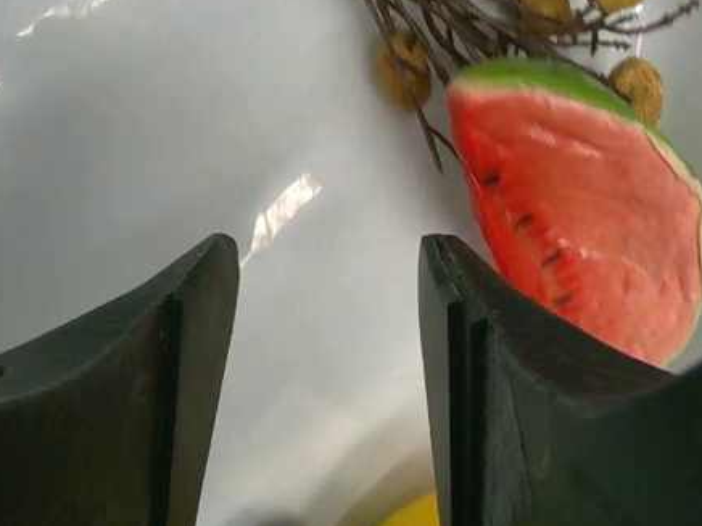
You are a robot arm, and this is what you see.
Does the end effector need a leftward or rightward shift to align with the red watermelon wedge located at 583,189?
right
